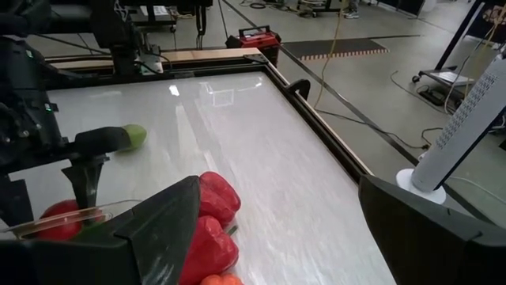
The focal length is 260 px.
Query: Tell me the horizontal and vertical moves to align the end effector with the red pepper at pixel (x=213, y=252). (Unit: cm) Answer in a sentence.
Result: In the plane normal to the approach direction, the tool must move to align with the red pepper at pixel (x=213, y=252) by 5.5 cm left and 15.3 cm down.
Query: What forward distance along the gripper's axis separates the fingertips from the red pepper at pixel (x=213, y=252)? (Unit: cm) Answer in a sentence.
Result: To be level with the red pepper at pixel (x=213, y=252), the gripper must still advance 12.6 cm.
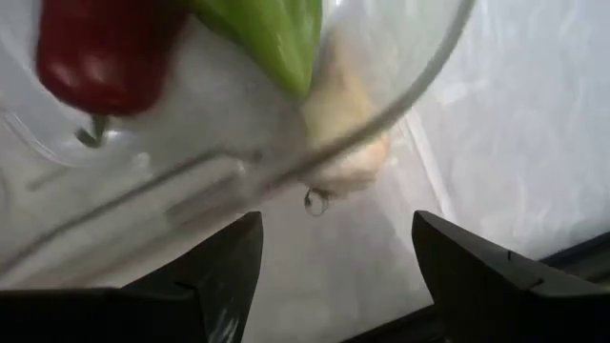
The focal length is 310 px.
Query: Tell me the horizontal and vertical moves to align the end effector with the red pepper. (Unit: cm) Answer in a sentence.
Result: In the plane normal to the approach direction, the tool must move to align with the red pepper by 9.6 cm left and 6.4 cm up.
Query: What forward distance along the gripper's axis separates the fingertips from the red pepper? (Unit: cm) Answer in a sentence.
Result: To be level with the red pepper, the gripper must still advance 4.8 cm.
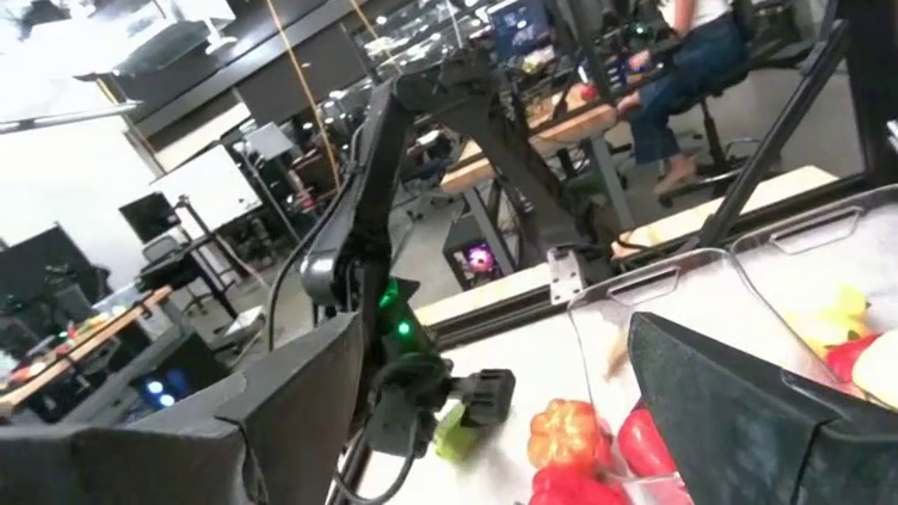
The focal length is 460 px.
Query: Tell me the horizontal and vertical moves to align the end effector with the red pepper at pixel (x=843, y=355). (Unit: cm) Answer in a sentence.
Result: In the plane normal to the approach direction, the tool must move to align with the red pepper at pixel (x=843, y=355) by 27.9 cm right and 12.7 cm down.
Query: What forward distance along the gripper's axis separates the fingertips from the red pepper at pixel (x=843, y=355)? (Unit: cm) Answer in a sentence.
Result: To be level with the red pepper at pixel (x=843, y=355), the gripper must still advance 19.4 cm.
